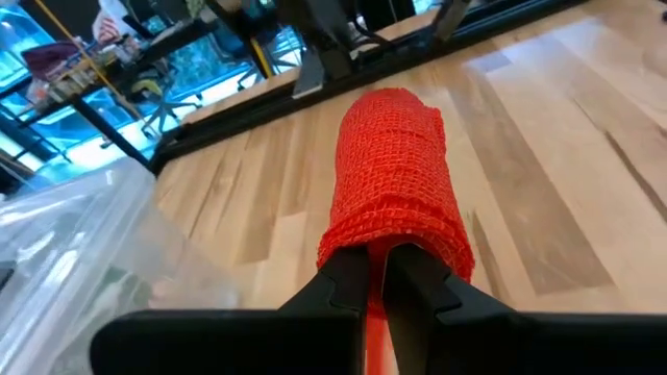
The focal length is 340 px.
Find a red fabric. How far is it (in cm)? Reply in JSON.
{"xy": [394, 208], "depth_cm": 9.4}
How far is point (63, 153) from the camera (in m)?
4.025
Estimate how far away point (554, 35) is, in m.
0.394
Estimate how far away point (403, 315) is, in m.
0.077
